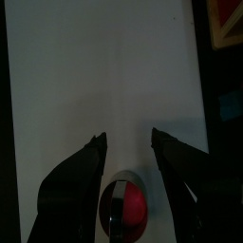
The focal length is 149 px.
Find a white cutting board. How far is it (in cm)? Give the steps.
Location: (105, 77)
Endpoints: (13, 126), (203, 114)
Apparent size = √((203 - 13)² + (126 - 114)²) = 190 px
True size ≈ 28.0 cm
Distance = focal length · true size / apparent size = 149 · 28.0 / 190 = 22.0 cm
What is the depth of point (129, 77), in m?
0.21
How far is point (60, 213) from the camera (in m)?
0.07
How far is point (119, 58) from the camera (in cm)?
21.4
